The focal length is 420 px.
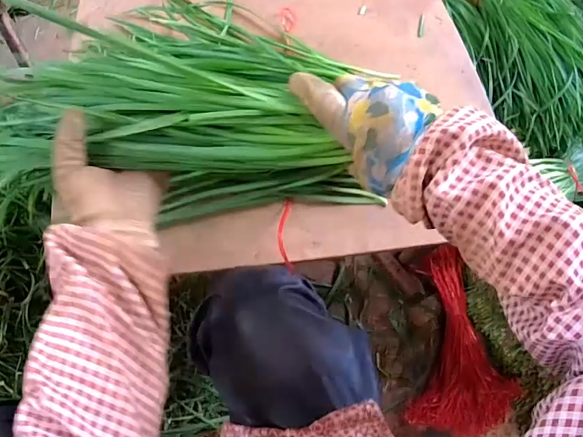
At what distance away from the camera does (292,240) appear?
1.511 ft

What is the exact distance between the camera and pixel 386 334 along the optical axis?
82.3 centimetres

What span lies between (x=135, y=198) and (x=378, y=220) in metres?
0.269

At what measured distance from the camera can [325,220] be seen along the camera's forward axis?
18.38 inches

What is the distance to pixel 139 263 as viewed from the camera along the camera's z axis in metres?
0.298

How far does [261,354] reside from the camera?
1.238 feet

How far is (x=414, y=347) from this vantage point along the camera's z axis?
806 mm

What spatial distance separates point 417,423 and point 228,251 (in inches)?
23.00

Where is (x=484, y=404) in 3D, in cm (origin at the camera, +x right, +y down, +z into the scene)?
(39.2, 35.9, 70.4)

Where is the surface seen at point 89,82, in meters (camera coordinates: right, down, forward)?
(-0.168, -0.118, 0.311)

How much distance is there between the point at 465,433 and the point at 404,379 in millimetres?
182

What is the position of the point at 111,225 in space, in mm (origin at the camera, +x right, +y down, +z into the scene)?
(-141, 5, 306)

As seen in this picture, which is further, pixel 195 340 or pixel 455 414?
pixel 455 414

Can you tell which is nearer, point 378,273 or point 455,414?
point 455,414

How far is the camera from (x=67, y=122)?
295mm

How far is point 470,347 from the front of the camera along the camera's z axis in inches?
29.85

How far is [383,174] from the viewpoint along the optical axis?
0.296 m

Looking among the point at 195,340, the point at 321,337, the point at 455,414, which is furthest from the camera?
the point at 455,414

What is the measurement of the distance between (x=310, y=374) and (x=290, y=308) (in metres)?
0.066

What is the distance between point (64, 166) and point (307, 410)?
0.307 meters

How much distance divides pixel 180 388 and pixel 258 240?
1.403ft

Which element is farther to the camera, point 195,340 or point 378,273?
point 378,273

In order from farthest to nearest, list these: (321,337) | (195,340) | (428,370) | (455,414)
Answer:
(428,370) > (455,414) > (195,340) > (321,337)
